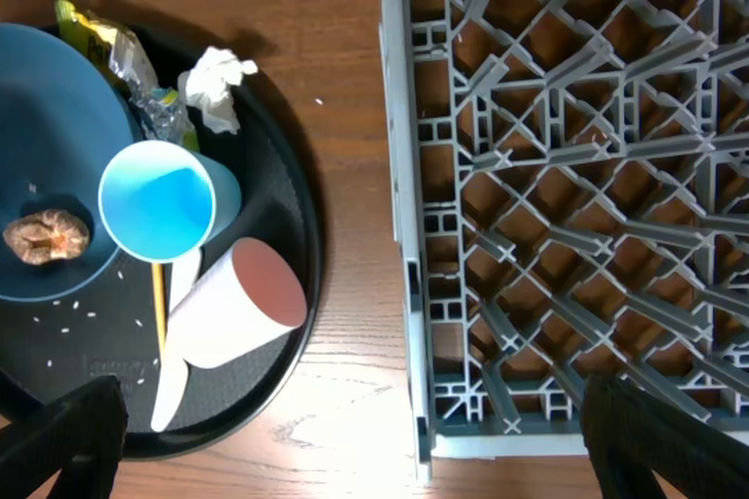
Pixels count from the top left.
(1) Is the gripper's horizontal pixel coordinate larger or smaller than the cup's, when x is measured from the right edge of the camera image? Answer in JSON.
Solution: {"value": "smaller"}
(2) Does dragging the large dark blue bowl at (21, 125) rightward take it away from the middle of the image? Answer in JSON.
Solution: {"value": "no"}
